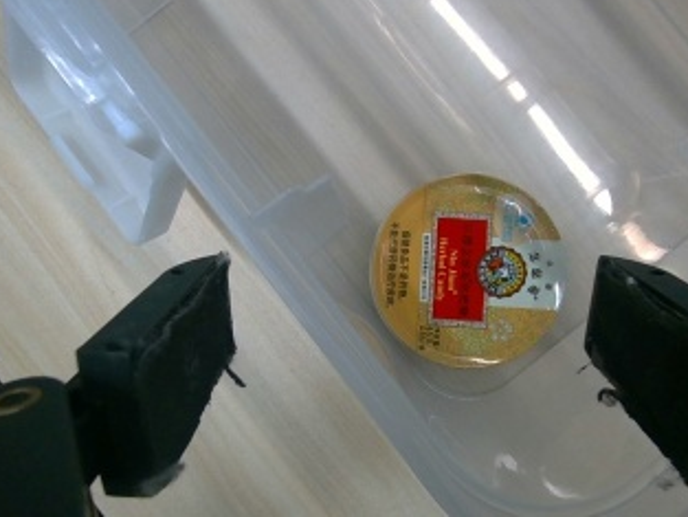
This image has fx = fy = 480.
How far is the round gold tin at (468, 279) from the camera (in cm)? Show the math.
Actual size ≈ 6.9 cm
Opposite edges: (468, 174), (468, 366)
Size in pixels = 366 − 174 = 192 px
Depth = focal length × actual size / size in pixels = 480 × 6.9 / 192 = 17.2 cm
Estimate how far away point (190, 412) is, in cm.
7.8
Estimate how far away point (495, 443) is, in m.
0.193
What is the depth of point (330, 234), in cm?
19.7
